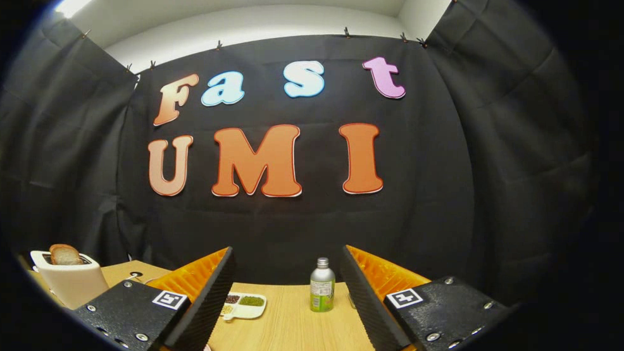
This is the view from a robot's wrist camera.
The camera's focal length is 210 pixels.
I want to know how far the white divided dish at (242,305) is from the camera.
Options: 27.4 cm | 42.9 cm
42.9 cm
From where this photo was taken, how far away is the green label at (322,287)?
Options: 81.6 cm | 41.9 cm
41.9 cm
Of point (172,46) and point (383,125), which has the smaller depth?
Options: point (172,46) | point (383,125)
point (383,125)
How far is the green label at (322,287) away from the white divided dish at (242,305)?
Options: 47.7 cm | 23.1 cm
23.1 cm
Depth to point (332,117), please.
Options: 19.5 cm | 41.0 cm | 86.1 cm
86.1 cm
Say the depth of point (433,164).
Options: 82.0 cm | 39.6 cm | 169.7 cm
82.0 cm
So which is further, point (355,204) or point (321,21)?
Options: point (355,204) | point (321,21)
point (321,21)
